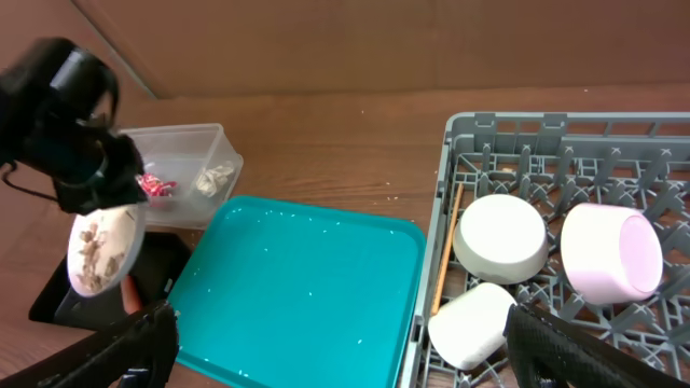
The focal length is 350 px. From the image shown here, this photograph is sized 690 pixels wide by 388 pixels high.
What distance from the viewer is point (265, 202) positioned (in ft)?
2.205

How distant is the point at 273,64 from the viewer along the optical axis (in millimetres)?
821

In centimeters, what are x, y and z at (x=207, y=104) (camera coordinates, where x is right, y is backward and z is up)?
(-37.0, -96.0, 24.3)

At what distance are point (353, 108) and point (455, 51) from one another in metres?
0.241

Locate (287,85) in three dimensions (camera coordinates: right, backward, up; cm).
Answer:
(-13.5, -86.4, 26.4)

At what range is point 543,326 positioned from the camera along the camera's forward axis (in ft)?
0.257

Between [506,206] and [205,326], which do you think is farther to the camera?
[205,326]

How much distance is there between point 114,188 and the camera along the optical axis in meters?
0.424

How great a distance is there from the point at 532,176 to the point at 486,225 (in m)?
0.175

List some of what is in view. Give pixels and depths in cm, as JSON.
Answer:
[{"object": "thin wooden stick", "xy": [447, 247], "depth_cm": 47.6}]

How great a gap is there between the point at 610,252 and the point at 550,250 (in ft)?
0.418

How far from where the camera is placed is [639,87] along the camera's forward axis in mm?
609

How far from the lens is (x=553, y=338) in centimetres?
7.4

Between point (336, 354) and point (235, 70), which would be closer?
point (336, 354)

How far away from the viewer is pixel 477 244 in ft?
1.406

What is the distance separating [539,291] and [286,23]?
26.08 inches

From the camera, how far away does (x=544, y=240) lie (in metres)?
0.411

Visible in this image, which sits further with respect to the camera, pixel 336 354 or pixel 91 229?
pixel 91 229
